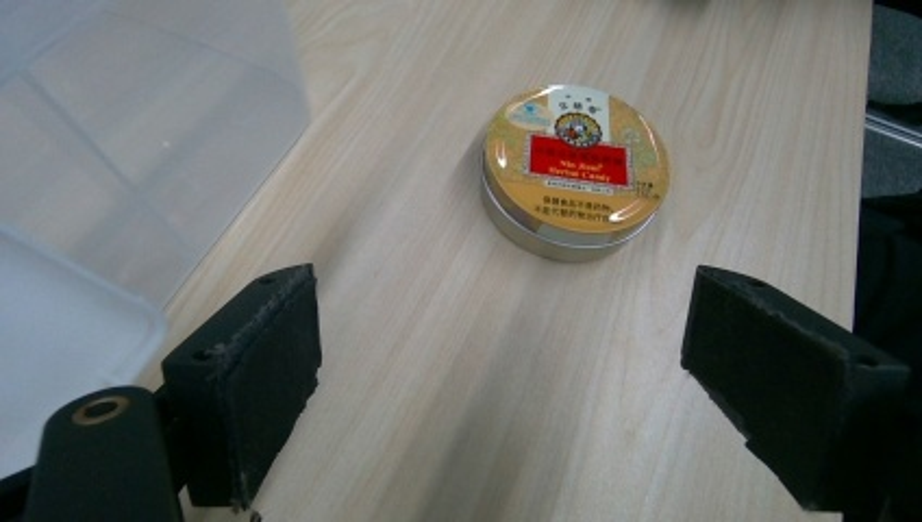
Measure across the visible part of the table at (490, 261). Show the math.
Physical span ≈ 25.5 cm
Endpoints: (205, 261), (853, 261)
Span in the image = 853 − 205 = 648 px
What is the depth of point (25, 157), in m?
0.101
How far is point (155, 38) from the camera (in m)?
0.118
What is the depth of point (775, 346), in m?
0.074
